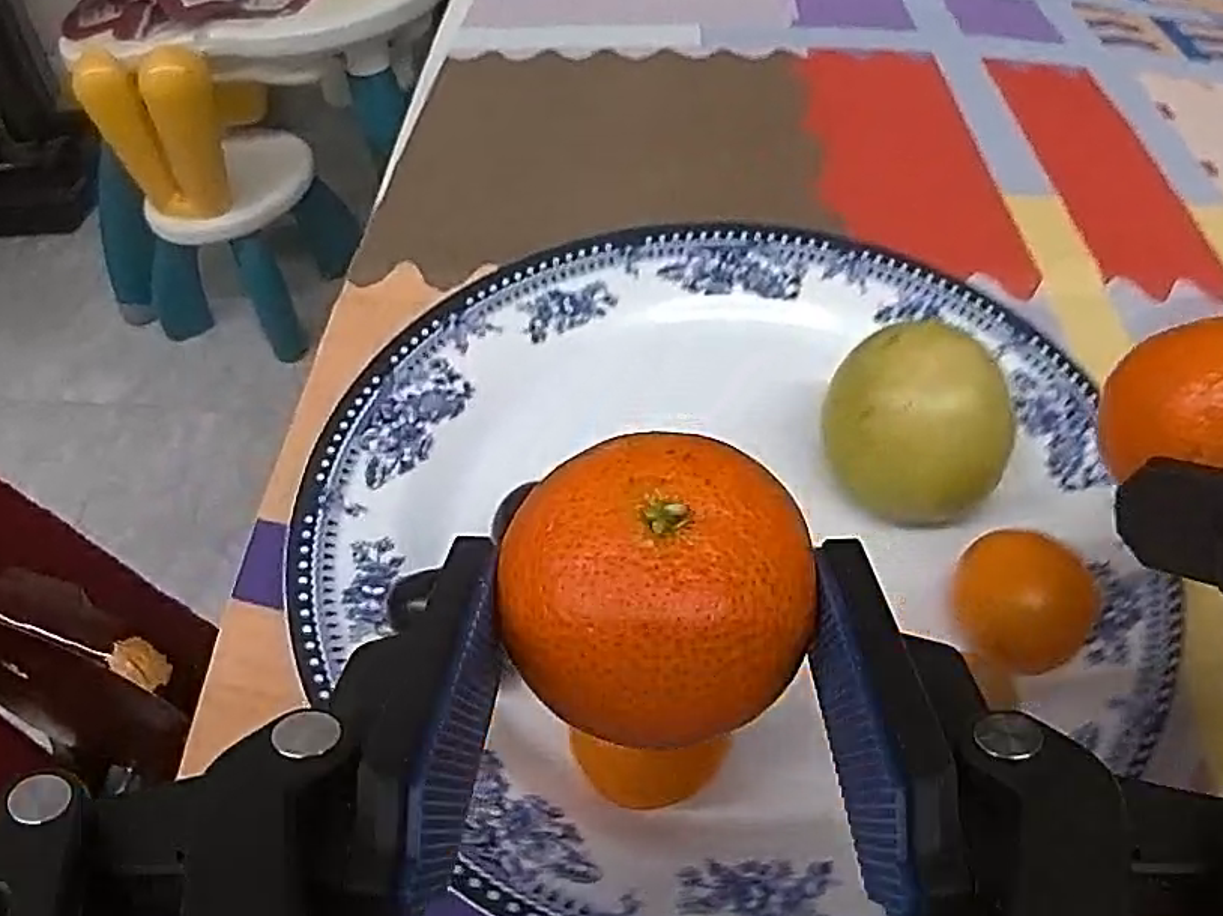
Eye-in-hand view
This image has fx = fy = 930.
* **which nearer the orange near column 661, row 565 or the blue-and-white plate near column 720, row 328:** the orange
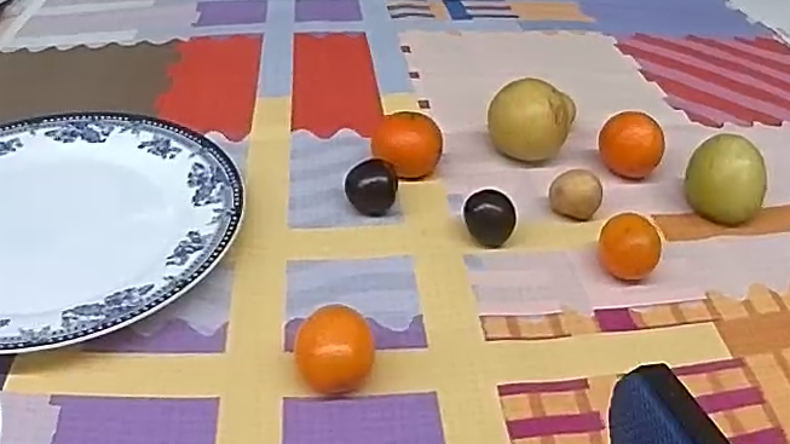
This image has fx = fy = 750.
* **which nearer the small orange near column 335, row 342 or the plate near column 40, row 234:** the small orange
